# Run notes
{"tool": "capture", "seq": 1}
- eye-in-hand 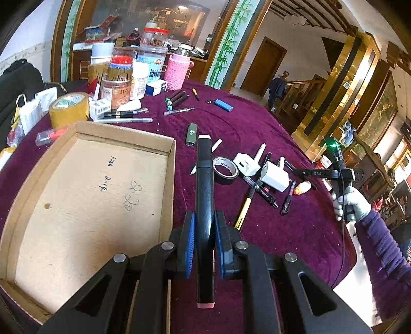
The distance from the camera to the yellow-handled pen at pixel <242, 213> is 0.244 metres.
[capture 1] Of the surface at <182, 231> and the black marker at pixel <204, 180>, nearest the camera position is the surface at <182, 231>.
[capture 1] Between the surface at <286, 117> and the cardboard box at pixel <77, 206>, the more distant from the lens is the surface at <286, 117>.
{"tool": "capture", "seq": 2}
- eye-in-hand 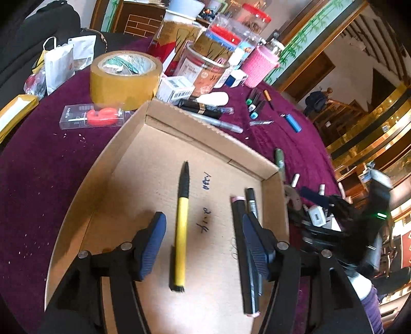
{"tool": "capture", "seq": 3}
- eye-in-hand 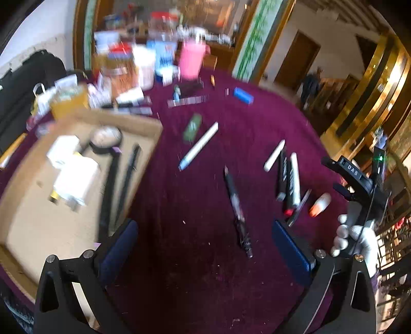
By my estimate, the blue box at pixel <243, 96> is 0.476 metres from the camera.
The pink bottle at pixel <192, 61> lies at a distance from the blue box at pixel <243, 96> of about 0.208 metres.
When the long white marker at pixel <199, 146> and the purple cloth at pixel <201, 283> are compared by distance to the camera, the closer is the purple cloth.
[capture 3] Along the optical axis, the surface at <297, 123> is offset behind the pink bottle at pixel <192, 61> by 0.086 metres.
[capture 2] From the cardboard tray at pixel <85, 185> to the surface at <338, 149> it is 2.625 metres.
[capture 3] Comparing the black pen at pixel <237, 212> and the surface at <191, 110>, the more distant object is the surface at <191, 110>.
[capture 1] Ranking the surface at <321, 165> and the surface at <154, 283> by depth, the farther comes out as the surface at <321, 165>.
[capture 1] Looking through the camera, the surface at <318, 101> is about 1.717 metres away.
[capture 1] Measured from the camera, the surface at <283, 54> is 3.502 metres away.
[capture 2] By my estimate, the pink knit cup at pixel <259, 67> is 0.373 metres from the camera.
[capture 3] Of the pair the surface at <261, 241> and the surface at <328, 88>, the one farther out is the surface at <328, 88>.
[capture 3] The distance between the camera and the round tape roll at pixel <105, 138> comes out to 0.219 metres.
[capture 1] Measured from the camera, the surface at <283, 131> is 0.629 metres away.
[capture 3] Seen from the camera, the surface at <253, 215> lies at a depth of 0.228 metres.
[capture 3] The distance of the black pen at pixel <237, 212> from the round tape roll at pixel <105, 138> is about 0.242 metres.
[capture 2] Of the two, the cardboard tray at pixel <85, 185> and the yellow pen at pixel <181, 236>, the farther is the yellow pen.
